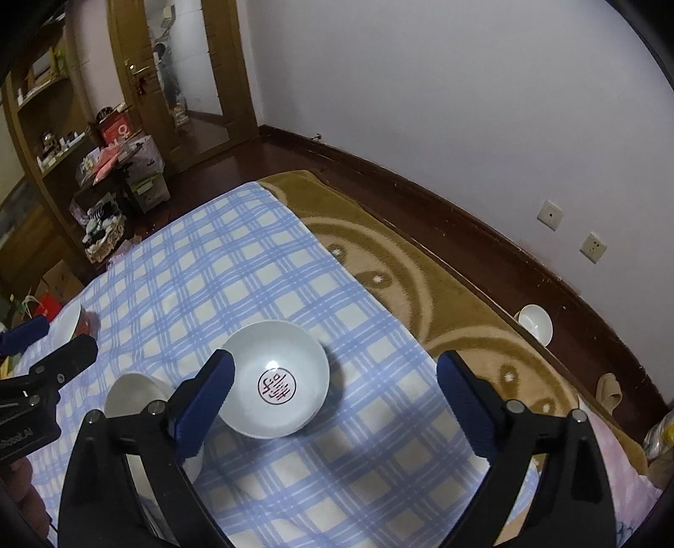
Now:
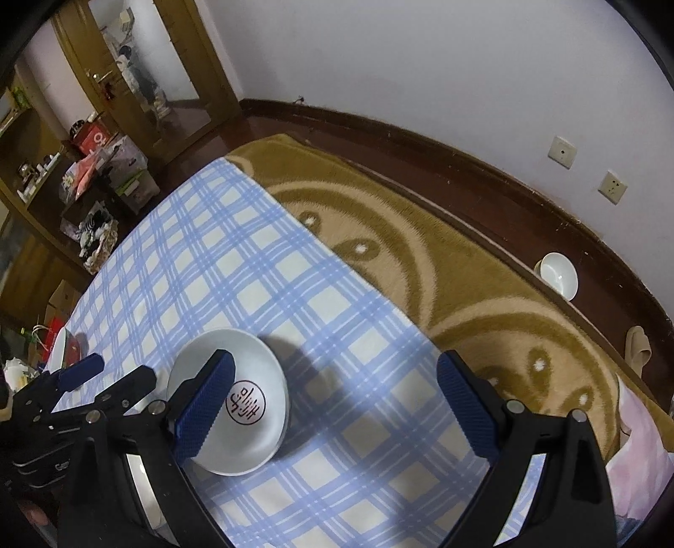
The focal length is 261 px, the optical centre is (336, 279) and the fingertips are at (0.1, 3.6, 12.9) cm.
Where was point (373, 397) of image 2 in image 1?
[383, 387]
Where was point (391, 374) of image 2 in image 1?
[397, 371]
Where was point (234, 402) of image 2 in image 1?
[266, 385]
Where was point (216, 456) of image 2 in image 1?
[252, 426]
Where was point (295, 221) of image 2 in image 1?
[325, 250]
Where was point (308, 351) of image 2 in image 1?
[334, 349]
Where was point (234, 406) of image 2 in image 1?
[266, 388]
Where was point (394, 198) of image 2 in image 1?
[405, 244]
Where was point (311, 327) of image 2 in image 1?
[337, 332]
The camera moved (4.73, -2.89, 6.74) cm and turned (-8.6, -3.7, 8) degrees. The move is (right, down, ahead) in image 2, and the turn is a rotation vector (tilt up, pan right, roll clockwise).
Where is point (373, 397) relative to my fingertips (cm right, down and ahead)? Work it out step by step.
Same point in image 1: (383, 387)
Lens distortion: small
Corrected for the turn = (383, 387) rotated by (8.6, 3.7, -8) degrees = (410, 337)
Parallax in y = 337 - 397 = -60 px
Pixels from centre = 337 - 279 = 58 px
Depth = (focal length * move down - pixels from centre * move ahead) / parallax = (261 * (-2.89) - 58 * 6.74) / (-60) = (-754.29 - 390.92) / (-60) = -1145.21 / (-60) = 19.1 cm
Right of the camera ~ 3.0 cm
Down from the camera ~ 9.4 cm
From the fingertips = (right, down, depth) - fingertips = (3.0, 9.4, 19.1) - (0.1, 3.6, 12.9) = (2.9, 5.8, 6.2) cm
Would closing now pinch that exact spot? no
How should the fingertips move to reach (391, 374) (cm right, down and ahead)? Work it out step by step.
Same point in image 1: (397, 371)
Lens distortion: small
Corrected for the turn = (397, 371) rotated by (8.6, 3.7, -8) degrees = (422, 320)
Parallax in y = 320 - 374 = -54 px
Pixels from centre = 320 - 279 = 41 px
Depth = (focal length * move down - pixels from centre * move ahead) / parallax = (261 * (-2.89) - 41 * 6.74) / (-54) = (-754.29 - 276.34) / (-54) = -1030.63 / (-54) = 19.1 cm
Right of the camera ~ 4.3 cm
Down from the camera ~ 7.4 cm
From the fingertips = (right, down, depth) - fingertips = (4.3, 7.4, 19.1) - (0.1, 3.6, 12.9) = (4.2, 3.8, 6.2) cm
Would closing now pinch that exact spot? no
